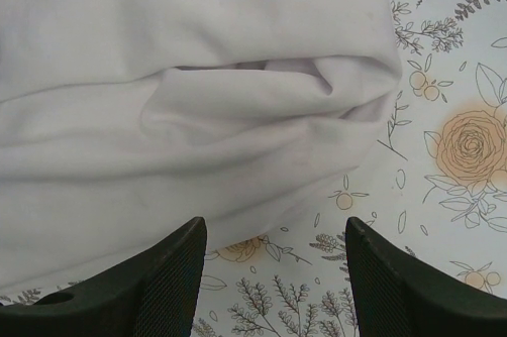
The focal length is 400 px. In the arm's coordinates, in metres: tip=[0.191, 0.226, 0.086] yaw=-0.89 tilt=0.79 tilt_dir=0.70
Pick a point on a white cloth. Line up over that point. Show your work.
White cloth: pixel (117, 123)
Going straight down, the gripper lands at: (278, 200)
Offset right in the picture ≈ -0.077 m
Offset up in the picture ≈ 0.040 m
Picture right, in the arm's axes = (cos(yaw), sin(yaw)) = (cos(-0.89), sin(-0.89)) = (0.629, -0.777)
Picture up, in the arm's axes = (-sin(yaw), cos(yaw)) = (0.777, 0.629)
Move = offset right × picture right + offset up × picture up = -0.077 × (0.629, -0.777) + 0.040 × (0.777, 0.629) = (-0.017, 0.085) m
Target = tip + move = (0.191, 0.226) + (-0.017, 0.085) = (0.174, 0.311) m
Length of the move = √((-0.017)² + 0.085²) = 0.087 m
Lined up already (within 0.02 m)? 0.087 ≥ 0.02, so no
